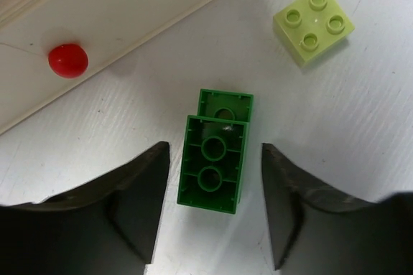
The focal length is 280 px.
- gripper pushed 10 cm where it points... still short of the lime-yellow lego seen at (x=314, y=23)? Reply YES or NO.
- NO
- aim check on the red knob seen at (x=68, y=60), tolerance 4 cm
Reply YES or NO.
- NO
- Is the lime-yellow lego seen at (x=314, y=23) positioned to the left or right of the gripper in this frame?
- Should be right.
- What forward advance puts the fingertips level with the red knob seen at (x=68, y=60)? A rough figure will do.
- The red knob seen at (x=68, y=60): 3 cm.
